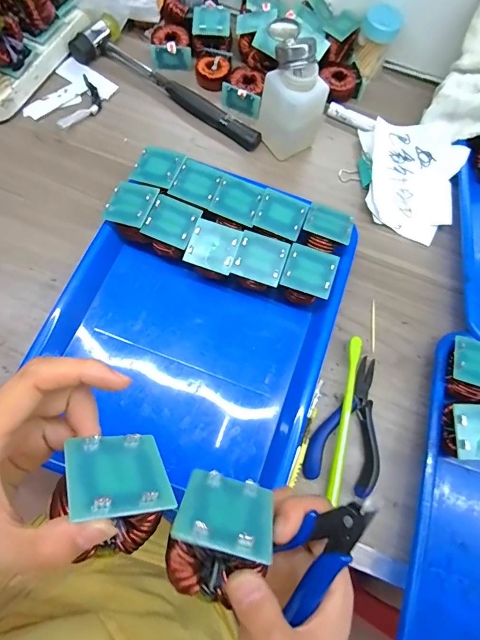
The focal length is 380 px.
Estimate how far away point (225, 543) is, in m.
0.162
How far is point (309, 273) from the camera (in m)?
0.354
